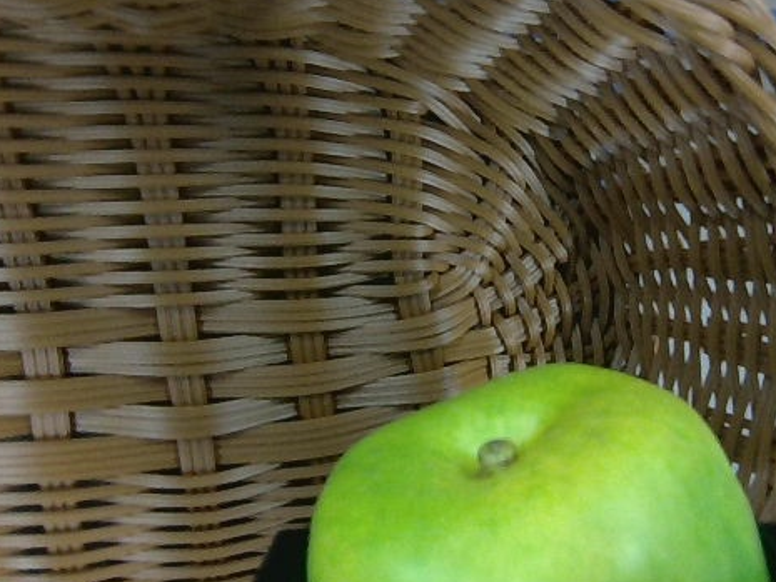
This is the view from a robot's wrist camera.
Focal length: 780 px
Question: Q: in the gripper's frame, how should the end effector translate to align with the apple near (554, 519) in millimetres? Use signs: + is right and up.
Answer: [1, 23]

